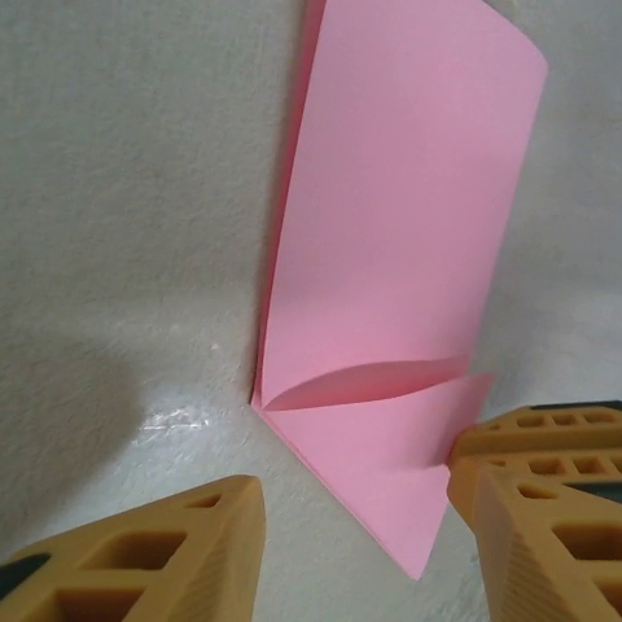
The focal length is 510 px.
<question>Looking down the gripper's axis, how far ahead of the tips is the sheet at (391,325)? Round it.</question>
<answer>Estimated 0.06 m.</answer>
